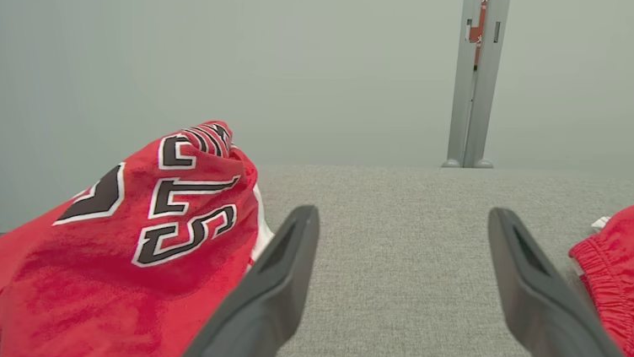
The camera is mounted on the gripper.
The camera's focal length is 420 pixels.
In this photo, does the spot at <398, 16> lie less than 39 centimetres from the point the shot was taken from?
no
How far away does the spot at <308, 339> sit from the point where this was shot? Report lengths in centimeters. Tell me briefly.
25.0 centimetres or so.
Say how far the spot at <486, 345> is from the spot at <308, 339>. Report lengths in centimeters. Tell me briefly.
Straight line: 10.8 centimetres.
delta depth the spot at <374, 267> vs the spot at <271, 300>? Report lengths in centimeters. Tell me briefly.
22.3 centimetres more distance.
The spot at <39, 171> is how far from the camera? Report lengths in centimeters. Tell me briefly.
Roughly 88.1 centimetres from the viewpoint.
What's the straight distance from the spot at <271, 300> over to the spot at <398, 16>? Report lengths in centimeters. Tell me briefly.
About 68.5 centimetres, straight-line.
